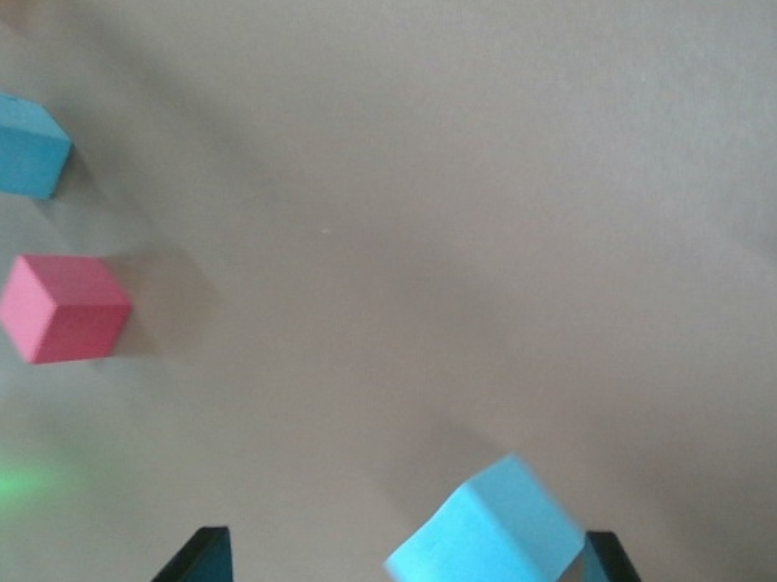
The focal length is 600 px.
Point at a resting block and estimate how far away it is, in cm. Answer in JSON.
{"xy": [65, 308], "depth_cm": 43.2}
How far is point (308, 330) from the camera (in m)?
0.388
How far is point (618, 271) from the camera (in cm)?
29.3
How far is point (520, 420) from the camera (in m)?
0.321
